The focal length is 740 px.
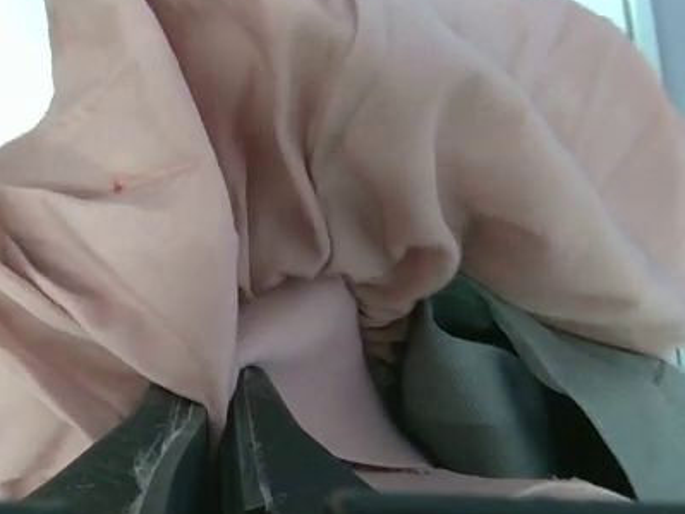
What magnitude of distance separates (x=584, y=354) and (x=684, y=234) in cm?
4.5

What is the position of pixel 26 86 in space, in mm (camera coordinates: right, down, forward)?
(-121, -66, 272)

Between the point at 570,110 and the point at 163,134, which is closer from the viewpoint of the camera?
the point at 163,134

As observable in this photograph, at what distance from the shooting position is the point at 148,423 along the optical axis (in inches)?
4.04

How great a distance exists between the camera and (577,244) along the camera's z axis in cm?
18.3

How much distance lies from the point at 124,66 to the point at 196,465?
0.229ft

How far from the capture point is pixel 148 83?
0.411 ft

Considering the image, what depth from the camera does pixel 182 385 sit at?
0.376ft

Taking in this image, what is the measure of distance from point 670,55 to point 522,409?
0.254m

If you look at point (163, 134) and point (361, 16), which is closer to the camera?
point (163, 134)

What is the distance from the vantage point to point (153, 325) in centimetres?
11.7

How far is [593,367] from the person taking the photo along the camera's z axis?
20.4 centimetres

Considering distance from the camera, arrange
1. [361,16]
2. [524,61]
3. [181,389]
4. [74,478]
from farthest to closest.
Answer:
[524,61]
[361,16]
[181,389]
[74,478]

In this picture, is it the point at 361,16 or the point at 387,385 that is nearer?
the point at 361,16

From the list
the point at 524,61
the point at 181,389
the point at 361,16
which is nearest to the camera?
the point at 181,389

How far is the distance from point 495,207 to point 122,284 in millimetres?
90

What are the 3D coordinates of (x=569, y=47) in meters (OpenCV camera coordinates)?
(0.057, -0.054, 0.204)

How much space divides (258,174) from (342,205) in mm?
21

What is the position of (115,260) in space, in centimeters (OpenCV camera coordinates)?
(-3.7, 0.1, 11.8)

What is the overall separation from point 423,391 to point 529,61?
85mm

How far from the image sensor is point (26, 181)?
125mm

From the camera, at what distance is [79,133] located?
127 millimetres

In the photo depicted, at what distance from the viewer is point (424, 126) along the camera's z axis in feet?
0.512
